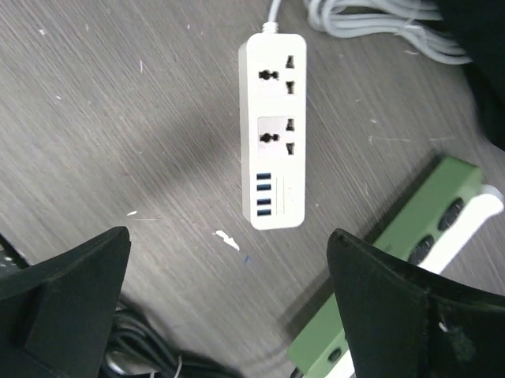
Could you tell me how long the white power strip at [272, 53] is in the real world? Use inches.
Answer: about 6.2 in
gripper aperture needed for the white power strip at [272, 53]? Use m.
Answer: about 0.053 m
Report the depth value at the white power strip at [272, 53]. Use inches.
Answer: about 10.4 in
